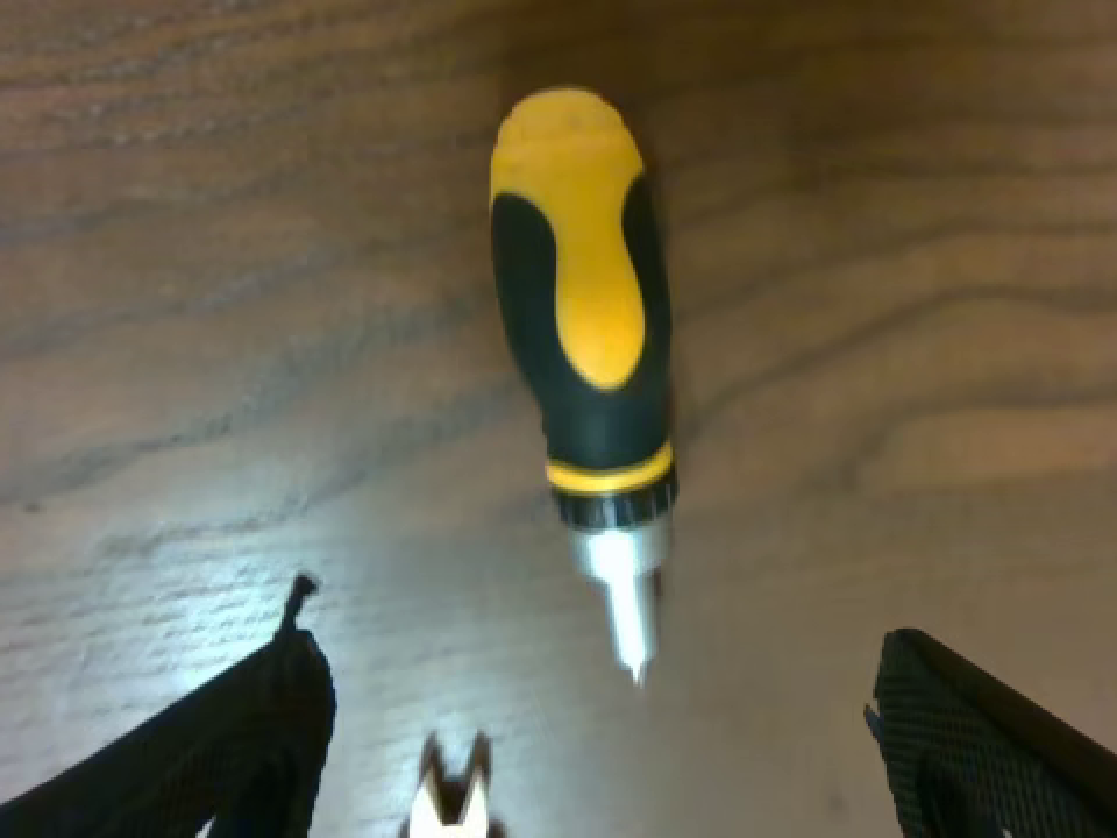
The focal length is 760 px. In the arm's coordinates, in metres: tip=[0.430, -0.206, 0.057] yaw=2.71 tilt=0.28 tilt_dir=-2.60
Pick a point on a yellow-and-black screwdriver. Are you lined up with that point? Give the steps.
Yellow-and-black screwdriver: at (575, 245)
Where the gripper would land: (548, 518)
Gap right in the picture ≈ 0.003 m
Gap up in the picture ≈ 0.056 m
Picture right, in the arm's axes = (cos(yaw), sin(yaw)) = (cos(2.71), sin(2.71)) = (-0.908, 0.418)
Picture up, in the arm's axes = (-sin(yaw), cos(yaw)) = (-0.418, -0.908)
Move = gap right × picture right + gap up × picture up = 0.003 × (-0.908, 0.418) + 0.056 × (-0.418, -0.908) = (-0.026, -0.050) m
New position = tip + move = (0.430, -0.206) + (-0.026, -0.050) = (0.404, -0.256) m
Length of the move = √((-0.026)² + (-0.050)²) = 0.056 m
Lined up (within 0.02 m)? 0.056 ≥ 0.02, so no
